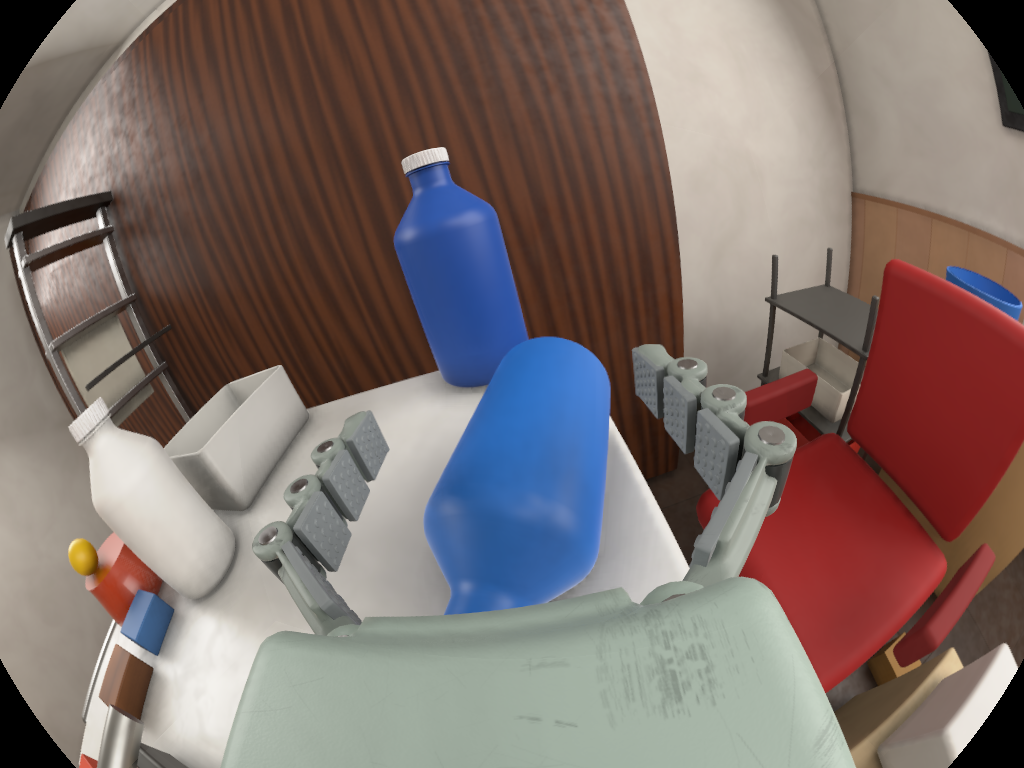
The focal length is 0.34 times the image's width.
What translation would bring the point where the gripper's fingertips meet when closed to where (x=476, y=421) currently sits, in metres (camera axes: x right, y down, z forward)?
(-0.016, 0.014, 0.048)

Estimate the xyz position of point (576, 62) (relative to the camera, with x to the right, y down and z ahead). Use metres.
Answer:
(0.148, -0.735, 0.552)

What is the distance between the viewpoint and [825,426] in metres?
0.67

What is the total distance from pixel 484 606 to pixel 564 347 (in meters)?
0.17

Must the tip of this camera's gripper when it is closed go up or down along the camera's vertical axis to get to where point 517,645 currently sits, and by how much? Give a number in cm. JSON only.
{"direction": "down", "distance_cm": 2.5}

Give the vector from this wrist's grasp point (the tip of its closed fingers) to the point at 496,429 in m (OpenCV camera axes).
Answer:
(-0.004, 0.015, 0.028)

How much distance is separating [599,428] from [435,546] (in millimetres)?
114

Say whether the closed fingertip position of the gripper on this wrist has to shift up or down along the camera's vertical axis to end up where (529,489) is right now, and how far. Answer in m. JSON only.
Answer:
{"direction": "down", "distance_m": 0.037}

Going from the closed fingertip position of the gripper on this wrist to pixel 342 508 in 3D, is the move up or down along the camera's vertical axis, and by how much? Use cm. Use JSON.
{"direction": "down", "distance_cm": 3.7}

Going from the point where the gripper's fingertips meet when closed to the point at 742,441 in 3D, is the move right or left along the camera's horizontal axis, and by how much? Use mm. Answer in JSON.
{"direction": "right", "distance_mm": 67}

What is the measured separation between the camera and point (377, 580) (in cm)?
21.1

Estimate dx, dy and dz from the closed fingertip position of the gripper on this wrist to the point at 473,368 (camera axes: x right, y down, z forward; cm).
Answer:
(-3.9, -2.5, 23.8)

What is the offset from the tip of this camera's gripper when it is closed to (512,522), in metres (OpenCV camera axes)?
(0.004, 0.049, -0.013)

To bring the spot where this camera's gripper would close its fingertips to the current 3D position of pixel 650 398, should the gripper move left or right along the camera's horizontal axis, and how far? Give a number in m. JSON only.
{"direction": "right", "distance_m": 0.059}

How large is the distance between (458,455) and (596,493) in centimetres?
7.3

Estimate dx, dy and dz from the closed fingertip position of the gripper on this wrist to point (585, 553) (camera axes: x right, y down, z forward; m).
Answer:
(0.037, 0.069, -0.006)

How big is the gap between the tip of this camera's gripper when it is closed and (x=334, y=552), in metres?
0.09

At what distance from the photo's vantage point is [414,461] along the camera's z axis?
0.32 metres

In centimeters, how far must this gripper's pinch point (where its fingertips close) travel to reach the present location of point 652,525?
13.8

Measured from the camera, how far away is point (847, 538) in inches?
14.75
